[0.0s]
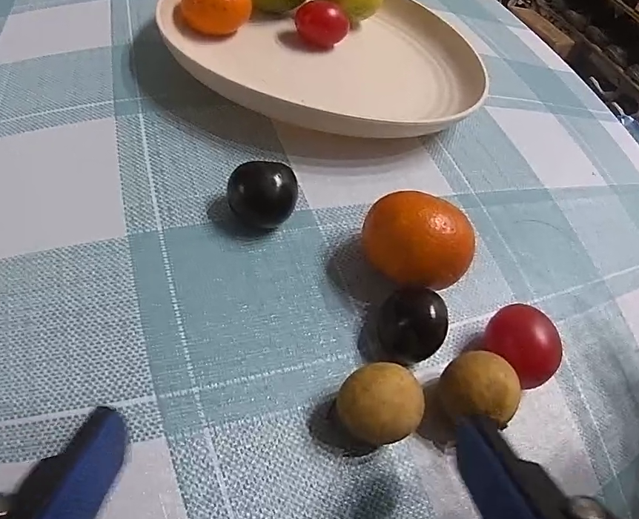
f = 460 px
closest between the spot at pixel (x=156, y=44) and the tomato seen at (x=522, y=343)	The tomato seen at (x=522, y=343)
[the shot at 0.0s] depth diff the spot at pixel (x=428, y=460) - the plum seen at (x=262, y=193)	-2.3 centimetres
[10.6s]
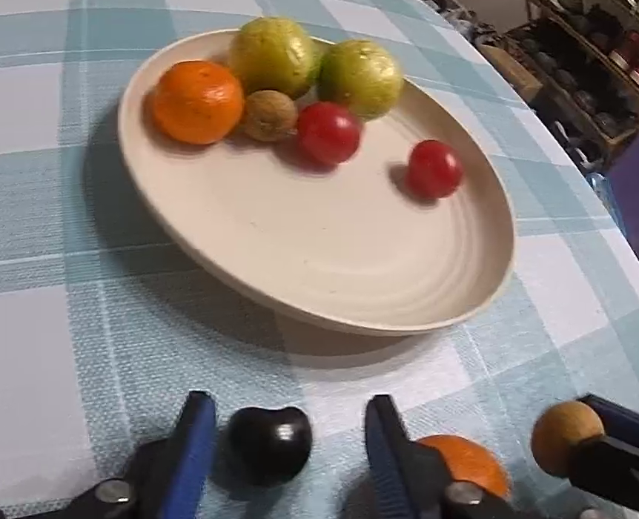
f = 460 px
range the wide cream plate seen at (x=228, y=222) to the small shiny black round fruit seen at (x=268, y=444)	9.4 centimetres
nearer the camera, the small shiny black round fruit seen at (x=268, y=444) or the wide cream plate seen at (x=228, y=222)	The small shiny black round fruit
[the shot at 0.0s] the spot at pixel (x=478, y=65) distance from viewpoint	25.6 centimetres
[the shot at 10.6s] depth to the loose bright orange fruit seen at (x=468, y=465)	12.3 centimetres
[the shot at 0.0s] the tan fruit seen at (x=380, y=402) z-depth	12.3 centimetres
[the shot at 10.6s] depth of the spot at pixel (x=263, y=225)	18.7 centimetres
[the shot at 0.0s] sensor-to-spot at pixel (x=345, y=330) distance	15.9 centimetres
